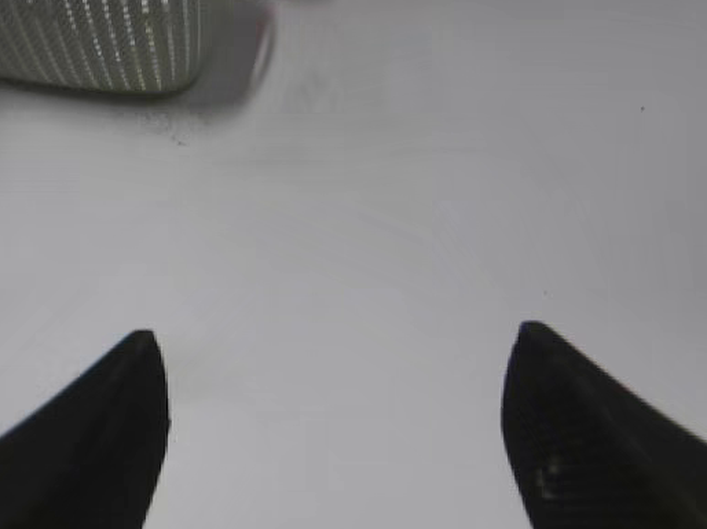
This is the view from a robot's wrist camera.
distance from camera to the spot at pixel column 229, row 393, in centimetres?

34.0 cm

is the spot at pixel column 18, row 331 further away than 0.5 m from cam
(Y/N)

N

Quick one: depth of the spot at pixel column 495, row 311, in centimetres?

37.7 cm

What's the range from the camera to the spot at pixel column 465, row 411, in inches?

13.5 in

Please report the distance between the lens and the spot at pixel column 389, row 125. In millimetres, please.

451 mm

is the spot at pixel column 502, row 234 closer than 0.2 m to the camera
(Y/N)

N

